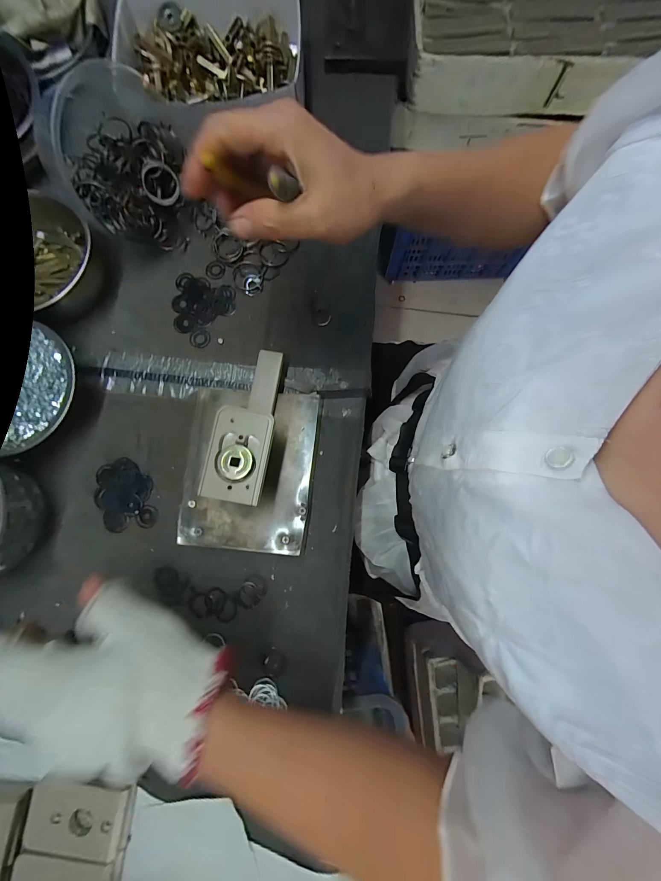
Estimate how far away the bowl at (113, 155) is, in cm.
35.0
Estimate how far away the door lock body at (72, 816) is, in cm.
27.2
